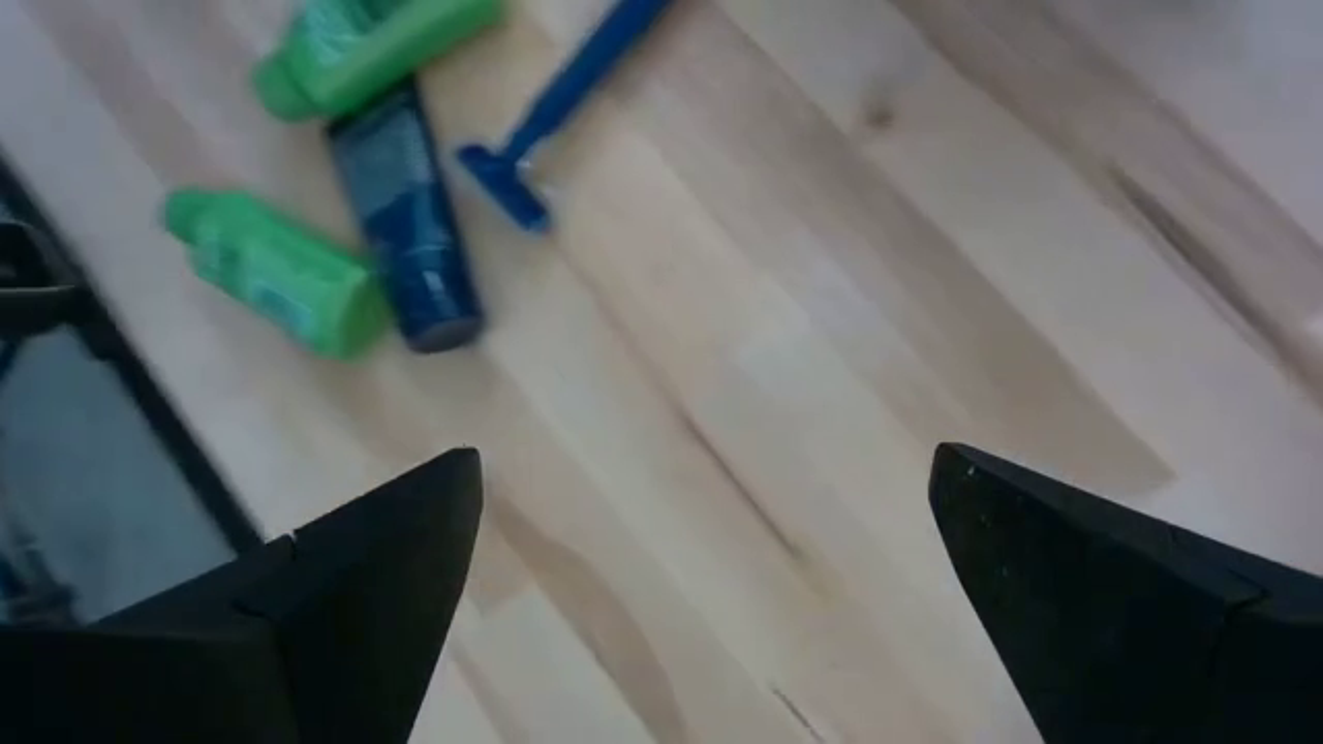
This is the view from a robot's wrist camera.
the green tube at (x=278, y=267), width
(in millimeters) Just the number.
34

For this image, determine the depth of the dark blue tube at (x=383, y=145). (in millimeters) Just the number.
235

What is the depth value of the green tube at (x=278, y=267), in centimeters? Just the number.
23.7

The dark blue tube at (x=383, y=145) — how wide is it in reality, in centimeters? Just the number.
3.0

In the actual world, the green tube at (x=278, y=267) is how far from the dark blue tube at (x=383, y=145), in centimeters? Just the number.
5.7

